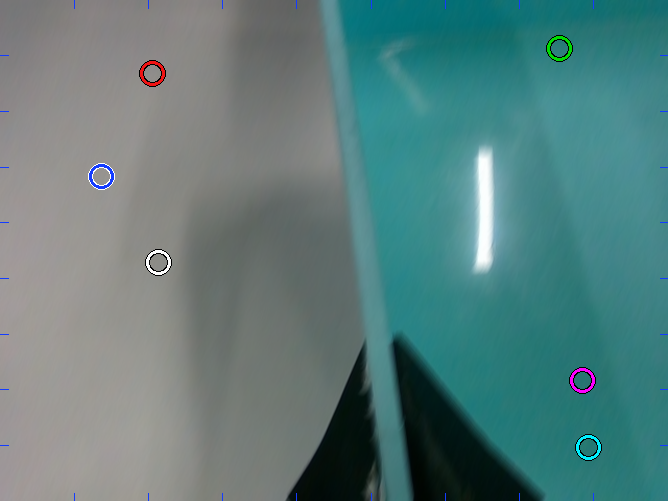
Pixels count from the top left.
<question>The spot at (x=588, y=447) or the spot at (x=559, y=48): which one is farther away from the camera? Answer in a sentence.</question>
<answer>Seen from the camera, of the spot at (x=588, y=447) and the spot at (x=559, y=48) the further one is the spot at (x=559, y=48).</answer>
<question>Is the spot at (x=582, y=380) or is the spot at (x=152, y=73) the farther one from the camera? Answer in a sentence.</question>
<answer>Between the spot at (x=582, y=380) and the spot at (x=152, y=73), the one lying at greater depth is the spot at (x=152, y=73).</answer>
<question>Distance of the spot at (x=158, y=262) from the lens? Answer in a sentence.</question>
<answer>The z-distance from the camera to the spot at (x=158, y=262) is 251 mm.</answer>
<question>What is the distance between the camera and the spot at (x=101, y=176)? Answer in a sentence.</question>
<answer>From the lens, the spot at (x=101, y=176) is about 273 mm away.</answer>
